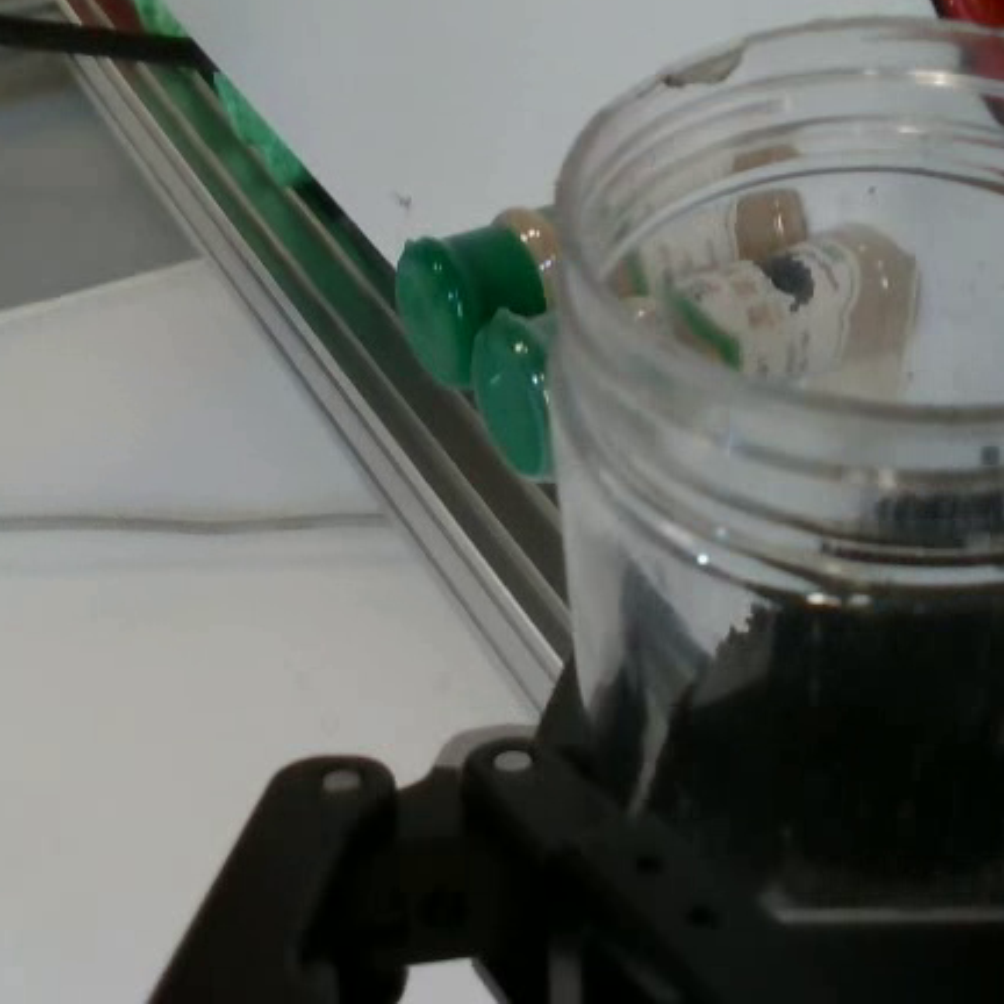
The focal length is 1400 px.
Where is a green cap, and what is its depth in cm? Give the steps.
Location: (454, 282)
Opposite edges: (409, 343), (516, 236)
Size in the image = √((516 - 409)² + (343 - 236)²) = 151 px
True size ≈ 3.7 cm
Distance = focal length · true size / size in the image = 1400 · 3.7 / 151 = 34.3 cm
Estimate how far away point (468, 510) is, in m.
0.69
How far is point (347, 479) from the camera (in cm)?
80.1
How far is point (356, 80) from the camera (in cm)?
58.7
